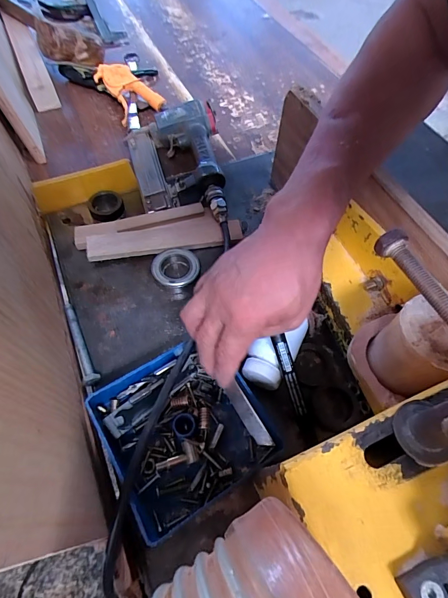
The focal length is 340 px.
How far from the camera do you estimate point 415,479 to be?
20.3cm

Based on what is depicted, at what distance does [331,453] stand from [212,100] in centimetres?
61.7

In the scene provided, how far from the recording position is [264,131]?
1.945ft

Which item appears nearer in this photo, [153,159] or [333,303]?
[333,303]

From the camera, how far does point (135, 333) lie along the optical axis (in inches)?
15.49

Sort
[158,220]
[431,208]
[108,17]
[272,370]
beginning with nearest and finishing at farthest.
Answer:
1. [272,370]
2. [158,220]
3. [431,208]
4. [108,17]

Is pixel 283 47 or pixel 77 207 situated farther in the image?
pixel 283 47

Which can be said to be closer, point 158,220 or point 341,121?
point 341,121

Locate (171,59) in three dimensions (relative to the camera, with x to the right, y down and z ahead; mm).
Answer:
(-103, -473, 681)

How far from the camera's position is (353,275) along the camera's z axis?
39.0 cm

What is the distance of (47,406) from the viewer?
247 mm

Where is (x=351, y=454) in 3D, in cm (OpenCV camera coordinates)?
(7.7, 9.4, 20.9)

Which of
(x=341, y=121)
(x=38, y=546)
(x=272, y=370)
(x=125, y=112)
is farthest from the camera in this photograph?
(x=125, y=112)

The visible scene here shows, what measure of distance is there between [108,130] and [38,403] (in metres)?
0.48

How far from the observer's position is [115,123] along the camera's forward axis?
22.70 inches

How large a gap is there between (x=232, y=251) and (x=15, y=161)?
365 millimetres

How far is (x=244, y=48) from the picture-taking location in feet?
2.31

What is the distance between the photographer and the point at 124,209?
0.48m

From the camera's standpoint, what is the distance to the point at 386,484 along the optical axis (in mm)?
202

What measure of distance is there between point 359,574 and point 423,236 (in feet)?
0.86

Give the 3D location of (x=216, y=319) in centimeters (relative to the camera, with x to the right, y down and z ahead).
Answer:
(-0.7, 1.7, 28.6)

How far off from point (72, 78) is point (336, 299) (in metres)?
0.59

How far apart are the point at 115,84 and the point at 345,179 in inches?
19.16
